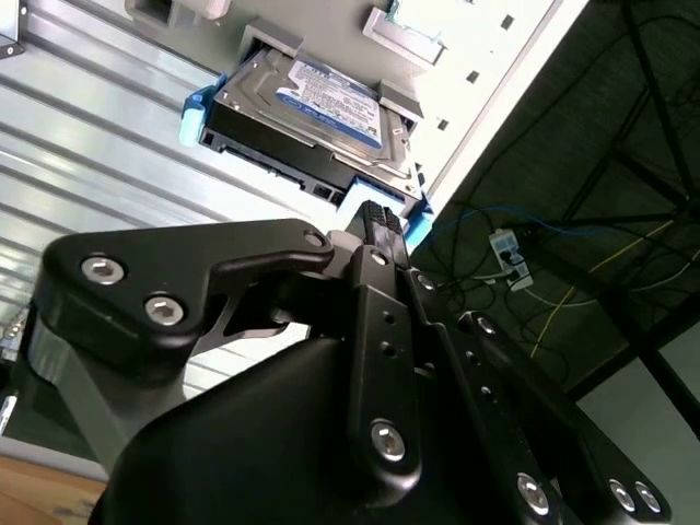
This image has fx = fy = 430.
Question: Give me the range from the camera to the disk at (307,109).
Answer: 21.3 centimeters.

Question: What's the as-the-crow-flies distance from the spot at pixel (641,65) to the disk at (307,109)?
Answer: 111.4 centimeters.

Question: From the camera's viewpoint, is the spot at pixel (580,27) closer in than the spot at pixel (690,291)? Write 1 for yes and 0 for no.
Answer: 1

